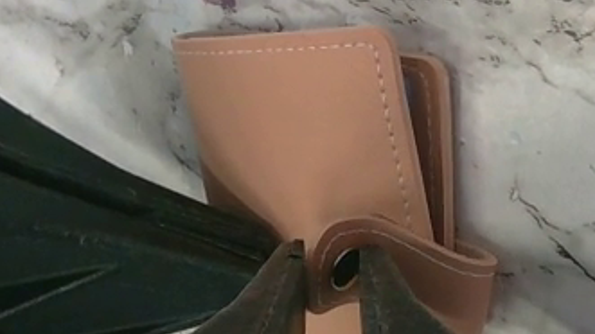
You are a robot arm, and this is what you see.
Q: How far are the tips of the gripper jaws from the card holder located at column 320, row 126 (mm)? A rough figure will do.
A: 28 mm.
